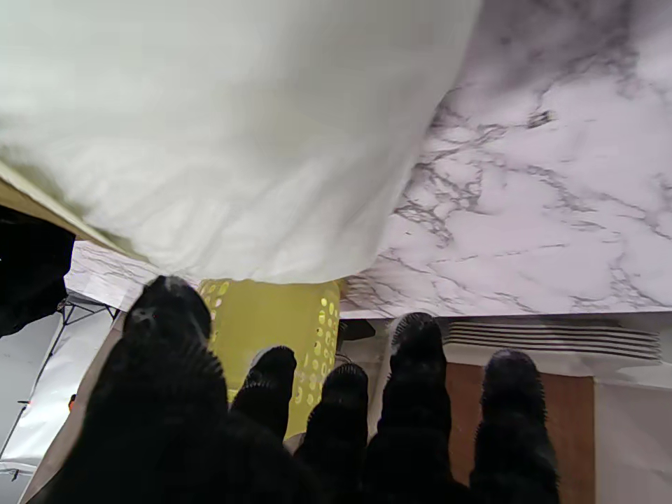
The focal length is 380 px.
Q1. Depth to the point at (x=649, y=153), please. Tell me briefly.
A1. Looks like 0.225 m.

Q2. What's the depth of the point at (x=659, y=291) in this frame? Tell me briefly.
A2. The depth is 0.348 m.

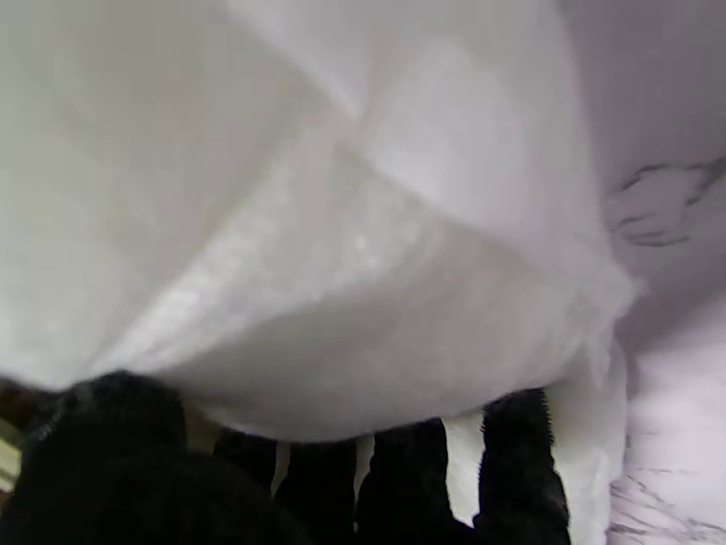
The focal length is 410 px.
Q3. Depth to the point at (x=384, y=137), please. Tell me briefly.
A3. Looks like 0.080 m.

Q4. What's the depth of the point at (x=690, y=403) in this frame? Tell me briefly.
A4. The depth is 0.143 m.

